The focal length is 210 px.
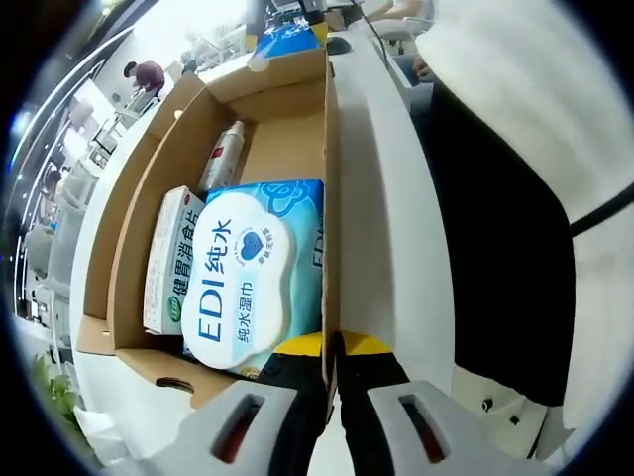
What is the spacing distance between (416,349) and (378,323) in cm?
3.8

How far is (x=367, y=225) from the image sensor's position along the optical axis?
174 millimetres

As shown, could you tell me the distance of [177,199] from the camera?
13.5cm

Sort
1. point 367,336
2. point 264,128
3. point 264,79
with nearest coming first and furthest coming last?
point 367,336 < point 264,79 < point 264,128

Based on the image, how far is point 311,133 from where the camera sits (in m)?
0.218

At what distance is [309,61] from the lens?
161mm

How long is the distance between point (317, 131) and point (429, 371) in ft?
0.856

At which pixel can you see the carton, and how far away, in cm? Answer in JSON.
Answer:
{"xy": [173, 258], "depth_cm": 12.6}

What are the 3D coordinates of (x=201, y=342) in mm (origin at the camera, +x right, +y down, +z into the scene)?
(-77, 61, 100)

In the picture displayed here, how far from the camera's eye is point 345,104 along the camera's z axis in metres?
0.233

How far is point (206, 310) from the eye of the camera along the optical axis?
10.5cm

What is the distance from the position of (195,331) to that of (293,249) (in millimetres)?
82

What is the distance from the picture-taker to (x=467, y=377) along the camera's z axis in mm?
117

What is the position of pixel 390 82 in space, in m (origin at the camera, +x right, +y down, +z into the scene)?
(0.096, -0.242, 0.242)

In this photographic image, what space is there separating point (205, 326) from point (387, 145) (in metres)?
0.226

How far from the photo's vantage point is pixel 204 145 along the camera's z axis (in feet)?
0.619

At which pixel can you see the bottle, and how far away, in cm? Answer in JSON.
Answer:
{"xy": [223, 154], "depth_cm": 19.4}

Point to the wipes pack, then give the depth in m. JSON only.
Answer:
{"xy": [253, 278], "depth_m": 0.107}

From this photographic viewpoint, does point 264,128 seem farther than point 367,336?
Yes

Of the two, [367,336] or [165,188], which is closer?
[367,336]
